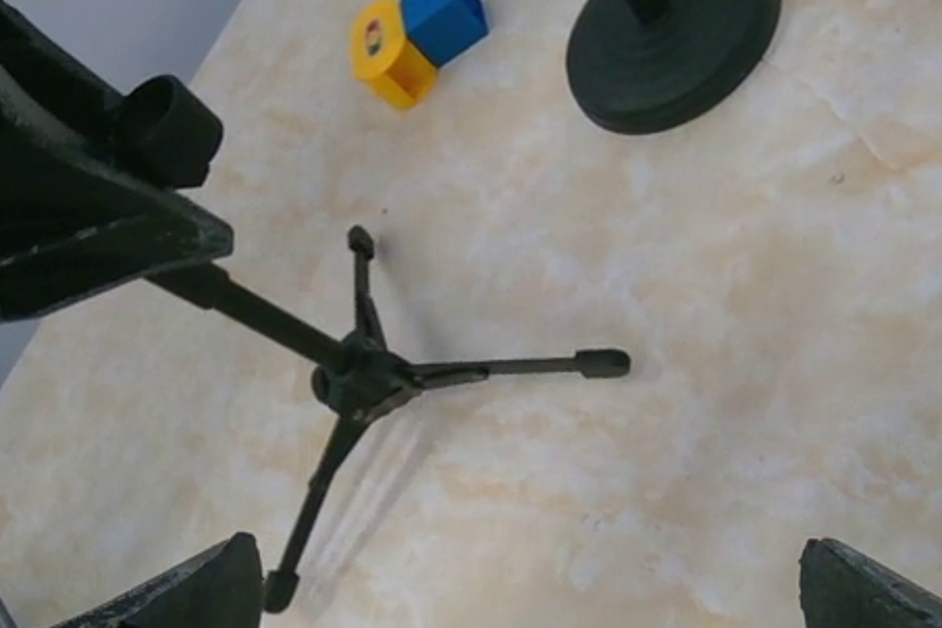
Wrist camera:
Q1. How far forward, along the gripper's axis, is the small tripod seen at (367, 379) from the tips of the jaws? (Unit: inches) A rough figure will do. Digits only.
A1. 8

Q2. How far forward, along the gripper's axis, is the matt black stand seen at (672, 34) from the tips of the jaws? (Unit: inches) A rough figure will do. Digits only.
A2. 13

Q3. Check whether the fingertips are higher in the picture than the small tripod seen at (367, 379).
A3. no

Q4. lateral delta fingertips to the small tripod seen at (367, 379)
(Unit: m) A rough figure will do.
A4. 0.08 to the left

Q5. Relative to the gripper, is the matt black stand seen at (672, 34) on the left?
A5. no

